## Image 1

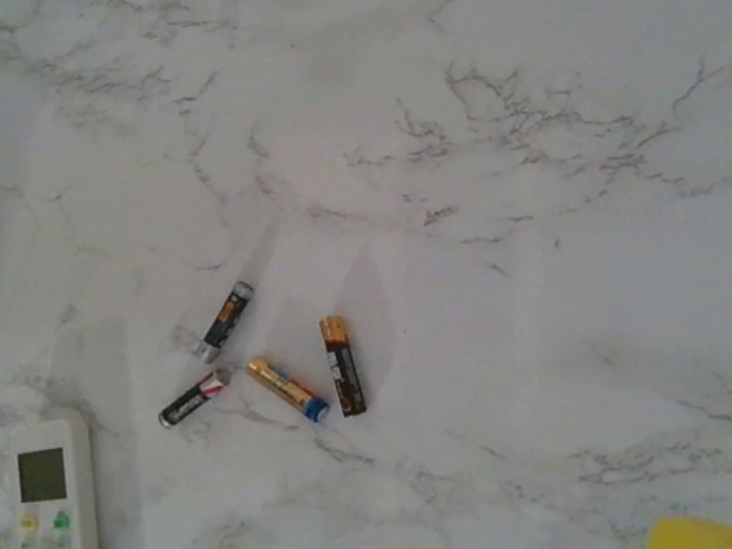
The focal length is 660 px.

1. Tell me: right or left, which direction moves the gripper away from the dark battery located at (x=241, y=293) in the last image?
right
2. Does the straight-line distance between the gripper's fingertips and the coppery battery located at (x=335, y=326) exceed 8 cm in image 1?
yes
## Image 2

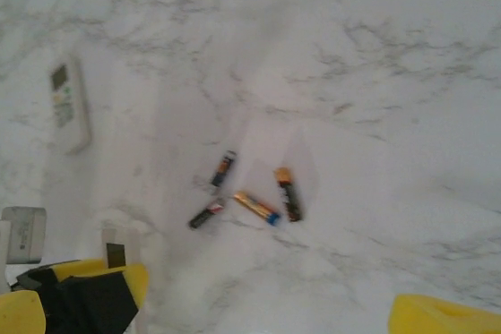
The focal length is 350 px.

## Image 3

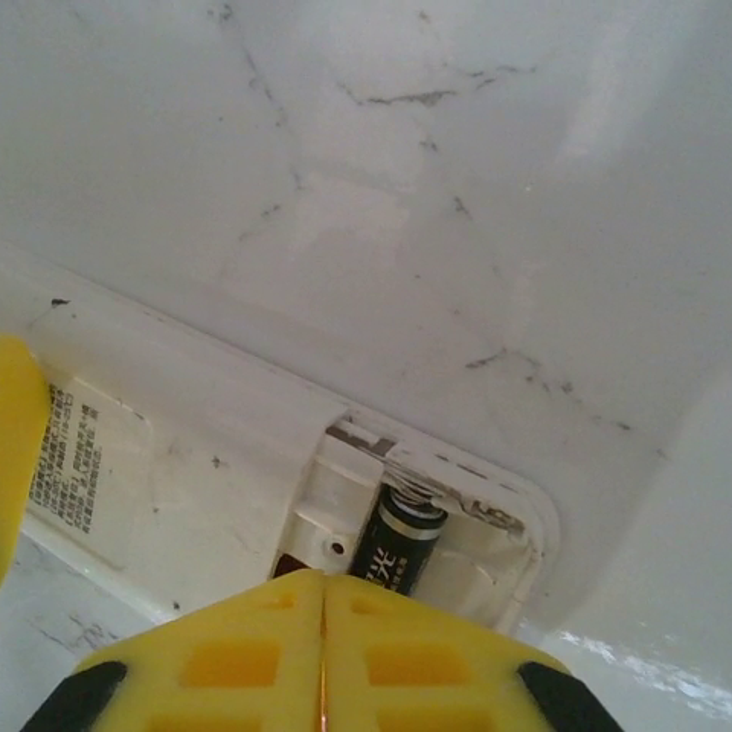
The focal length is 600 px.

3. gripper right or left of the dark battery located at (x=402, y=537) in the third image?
left
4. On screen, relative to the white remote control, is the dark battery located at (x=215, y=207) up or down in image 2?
down
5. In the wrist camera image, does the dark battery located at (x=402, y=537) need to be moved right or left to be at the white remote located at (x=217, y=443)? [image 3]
left
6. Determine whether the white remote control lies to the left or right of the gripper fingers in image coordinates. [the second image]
left
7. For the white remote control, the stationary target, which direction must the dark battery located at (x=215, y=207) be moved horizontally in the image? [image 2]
left
